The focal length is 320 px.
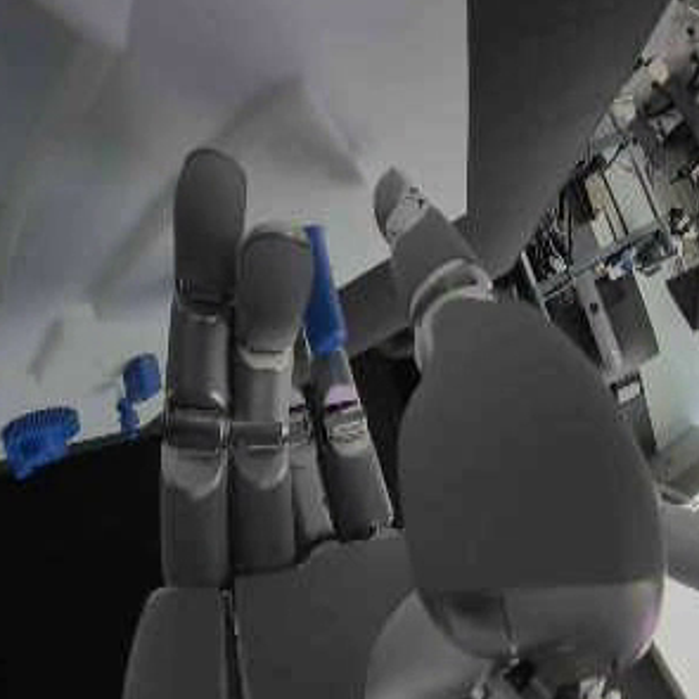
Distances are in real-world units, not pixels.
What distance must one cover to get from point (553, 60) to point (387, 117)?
8.1 cm

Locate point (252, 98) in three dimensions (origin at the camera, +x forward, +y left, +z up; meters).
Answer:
(0.076, 0.028, 0.054)

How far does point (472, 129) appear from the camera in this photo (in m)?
0.134

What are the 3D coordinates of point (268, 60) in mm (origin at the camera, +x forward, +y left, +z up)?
(68, 22, 58)

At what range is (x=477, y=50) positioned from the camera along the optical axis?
9.0 cm

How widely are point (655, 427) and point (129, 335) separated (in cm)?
419.1

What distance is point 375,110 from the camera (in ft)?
0.323

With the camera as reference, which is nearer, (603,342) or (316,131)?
(316,131)

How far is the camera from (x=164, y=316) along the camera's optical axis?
0.152 meters

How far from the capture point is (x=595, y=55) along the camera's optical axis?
0.097 metres

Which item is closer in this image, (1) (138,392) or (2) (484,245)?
(1) (138,392)

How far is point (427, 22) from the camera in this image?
72 millimetres

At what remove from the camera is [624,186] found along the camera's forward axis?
2.282 metres

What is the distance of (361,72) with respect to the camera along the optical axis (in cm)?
8.2

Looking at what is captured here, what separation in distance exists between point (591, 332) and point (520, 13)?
1.395 m

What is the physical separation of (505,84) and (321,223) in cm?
9.9

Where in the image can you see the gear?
[43, 439]

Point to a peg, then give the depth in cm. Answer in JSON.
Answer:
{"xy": [138, 377], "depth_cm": 16.2}

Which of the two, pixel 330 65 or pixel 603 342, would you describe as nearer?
pixel 330 65
